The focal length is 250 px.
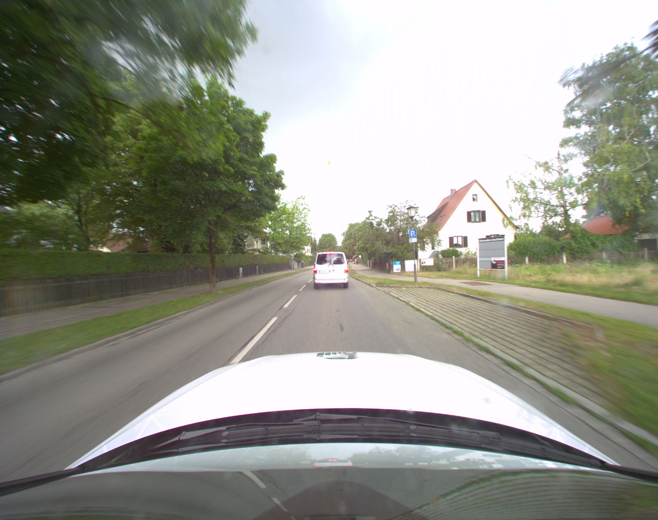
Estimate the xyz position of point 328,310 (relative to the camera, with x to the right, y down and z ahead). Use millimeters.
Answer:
(-172, 1576, 7590)

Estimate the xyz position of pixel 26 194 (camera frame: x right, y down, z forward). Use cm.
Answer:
(-1135, -232, 909)

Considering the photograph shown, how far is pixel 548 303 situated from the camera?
6732mm

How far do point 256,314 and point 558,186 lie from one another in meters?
24.1

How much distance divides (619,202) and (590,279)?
12.4 m

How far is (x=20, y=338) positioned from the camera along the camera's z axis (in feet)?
18.0

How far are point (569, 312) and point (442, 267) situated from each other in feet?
50.5

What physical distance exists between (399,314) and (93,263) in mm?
11894

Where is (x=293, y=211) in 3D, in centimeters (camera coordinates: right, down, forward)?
(-679, -797, 4203)

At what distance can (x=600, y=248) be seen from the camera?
2007 centimetres

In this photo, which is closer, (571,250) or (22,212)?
(22,212)

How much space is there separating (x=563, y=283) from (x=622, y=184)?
597 inches

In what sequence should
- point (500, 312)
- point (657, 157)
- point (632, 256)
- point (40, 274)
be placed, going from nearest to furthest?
point (657, 157)
point (500, 312)
point (40, 274)
point (632, 256)

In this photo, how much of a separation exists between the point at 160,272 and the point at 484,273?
19301mm

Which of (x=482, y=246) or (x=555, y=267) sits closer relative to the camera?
(x=482, y=246)

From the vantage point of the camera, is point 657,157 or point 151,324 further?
point 151,324

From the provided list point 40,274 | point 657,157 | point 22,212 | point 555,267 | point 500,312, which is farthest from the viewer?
point 555,267

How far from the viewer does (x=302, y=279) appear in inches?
836

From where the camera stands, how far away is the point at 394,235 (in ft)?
66.0

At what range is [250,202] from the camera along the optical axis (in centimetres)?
1173

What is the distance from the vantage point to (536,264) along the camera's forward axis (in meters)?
19.5

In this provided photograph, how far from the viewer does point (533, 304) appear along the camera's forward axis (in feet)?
20.8

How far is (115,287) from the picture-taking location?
10687mm
